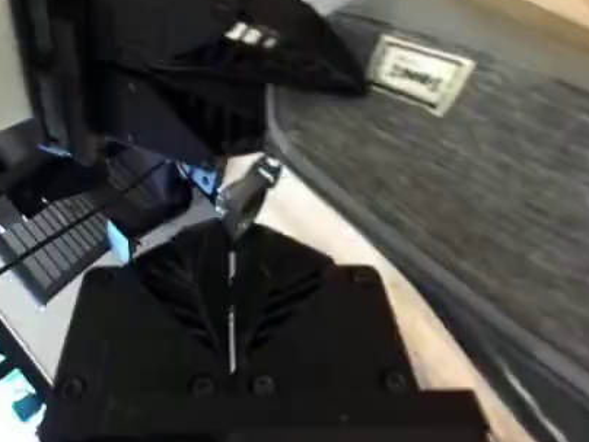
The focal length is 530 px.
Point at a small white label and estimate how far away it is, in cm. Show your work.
Position in the image: (417, 73)
Edge pixels: (374, 54), (459, 89)
Size in pixels = sqrt((459 - 374)^2 + (89 - 54)^2) = 92 px
True size ≈ 3.3 cm
Depth = focal length * true size / size in pixels = 530 * 3.3 / 92 = 19.0 cm
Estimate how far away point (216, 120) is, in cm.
22.1
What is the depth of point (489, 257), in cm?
15.8
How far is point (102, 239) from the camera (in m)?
1.97
